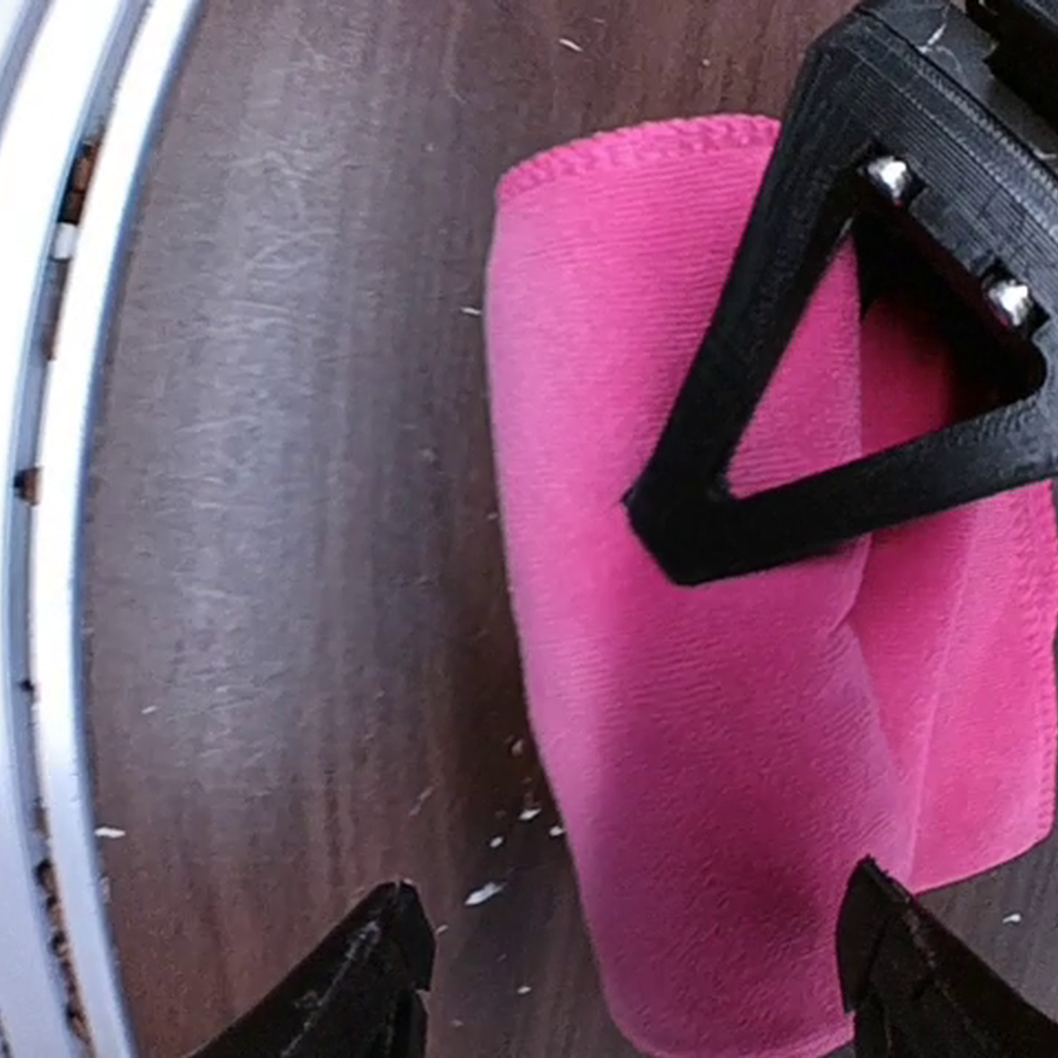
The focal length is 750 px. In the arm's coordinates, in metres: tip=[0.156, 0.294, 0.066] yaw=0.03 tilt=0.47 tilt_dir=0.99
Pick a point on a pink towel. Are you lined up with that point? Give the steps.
Pink towel: at (754, 732)
Going straight down, the gripper lands at: (598, 854)
Gap right in the image ≈ 0.022 m
Gap up in the image ≈ 0.022 m
Image right, in the arm's axes = (cos(yaw), sin(yaw)) = (cos(0.03), sin(0.03)) = (1.000, 0.030)
Image up, in the arm's axes = (-sin(yaw), cos(yaw)) = (-0.030, 1.000)
Move = gap right * image right + gap up * image up = 0.022 * (1.000, 0.030) + 0.022 * (-0.030, 1.000) = (0.021, 0.023) m
New position = tip + move = (0.156, 0.294) + (0.021, 0.023) = (0.177, 0.317) m
Distance to move = sqrt(0.021^2 + 0.023^2) = 0.031 m
Lined up (within 0.02 m)? 0.031 >= 0.02, so no
